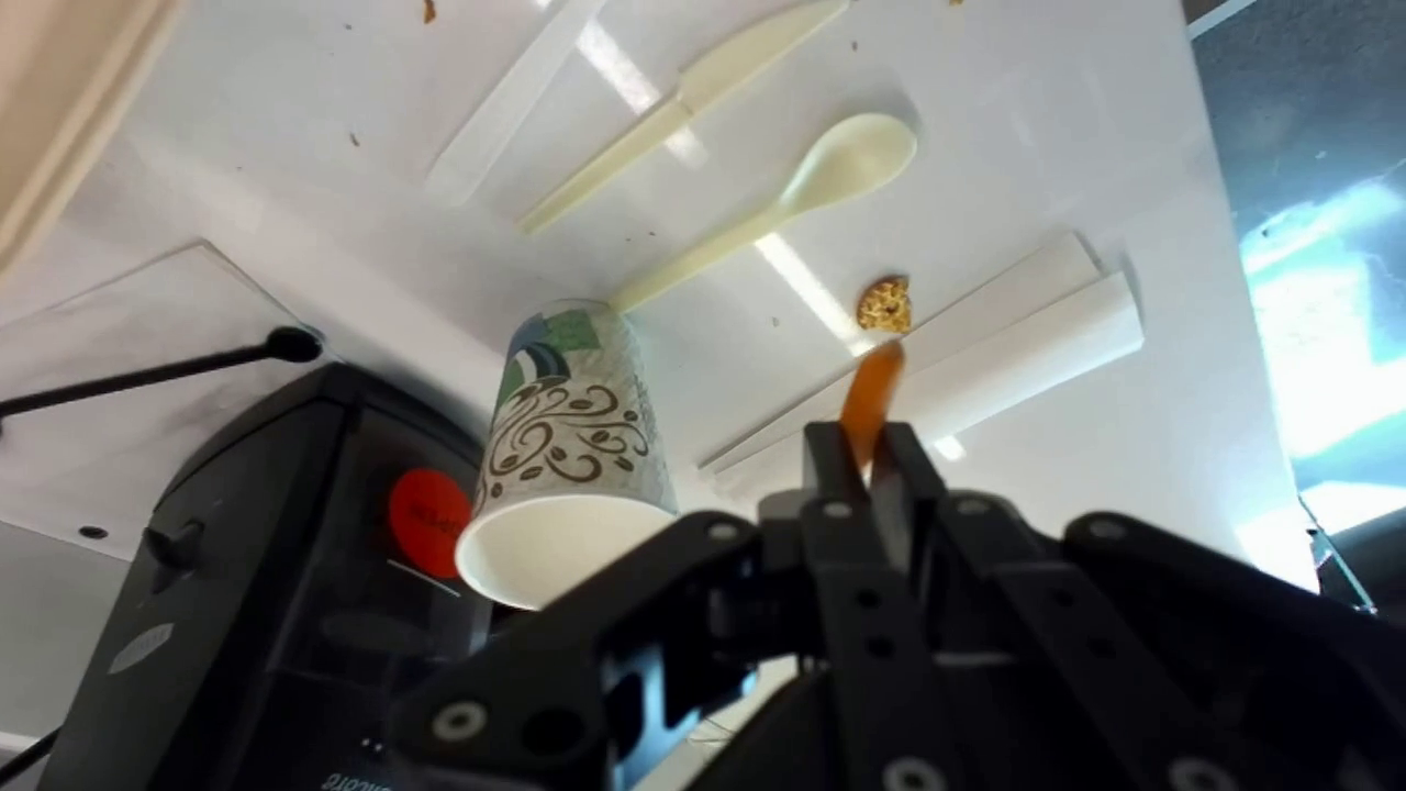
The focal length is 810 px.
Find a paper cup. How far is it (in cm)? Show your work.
Position in the image: (578, 424)
Edge pixels: (489, 437), (672, 485)
Span in pixels = √((672 - 489)² + (485 - 437)²) = 189 px
Physical span ≈ 7.3 cm
Depth = focal length × physical span / span in pixels = 810 × 7.3 / 189 = 31.3 cm
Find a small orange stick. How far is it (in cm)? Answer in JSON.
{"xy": [873, 390], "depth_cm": 16.9}
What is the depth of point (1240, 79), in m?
1.249
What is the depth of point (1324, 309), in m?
1.680
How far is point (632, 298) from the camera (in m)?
0.356
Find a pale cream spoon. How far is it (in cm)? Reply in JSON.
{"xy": [851, 164], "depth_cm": 31.6}
